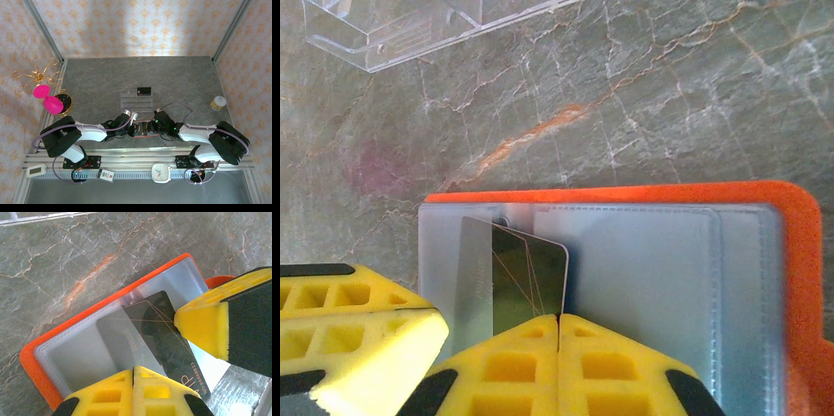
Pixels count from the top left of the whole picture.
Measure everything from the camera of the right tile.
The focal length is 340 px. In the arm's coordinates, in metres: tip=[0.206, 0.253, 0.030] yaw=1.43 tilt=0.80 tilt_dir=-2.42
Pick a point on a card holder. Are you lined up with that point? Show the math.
Card holder: pixel (652, 260)
Going straight down, the gripper lands at: (593, 317)
Gap right in the image ~ 0.022 m
Gap up in the image ~ 0.020 m
Image right, in the arm's axes = (cos(yaw), sin(yaw)) = (cos(1.43), sin(1.43)) = (0.140, 0.990)
Image up, in the arm's axes = (-sin(yaw), cos(yaw)) = (-0.990, 0.140)
Move = gap right * image right + gap up * image up = 0.022 * (0.140, 0.990) + 0.020 * (-0.990, 0.140) = (-0.017, 0.025) m
New position = tip + move = (0.206, 0.253) + (-0.017, 0.025) = (0.189, 0.278) m
Length of the move = sqrt((-0.017)**2 + 0.025**2) = 0.030 m
Lined up (within 0.02 m)? 0.030 >= 0.02, so no
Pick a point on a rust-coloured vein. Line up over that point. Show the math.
Rust-coloured vein: pixel (530, 133)
Going straight down, the gripper lands at: (593, 317)
Gap right in the image ~ -0.025 m
Gap up in the image ~ 0.061 m
Image right, in the arm's axes = (cos(yaw), sin(yaw)) = (cos(1.43), sin(1.43)) = (0.140, 0.990)
Image up, in the arm's axes = (-sin(yaw), cos(yaw)) = (-0.990, 0.140)
Move = gap right * image right + gap up * image up = -0.025 * (0.140, 0.990) + 0.061 * (-0.990, 0.140) = (-0.064, -0.016) m
New position = tip + move = (0.206, 0.253) + (-0.064, -0.016) = (0.142, 0.237) m
Length of the move = sqrt((-0.064)**2 + (-0.016)**2) = 0.066 m
Lined up before the move (within 0.02 m)? 0.066 >= 0.02, so no
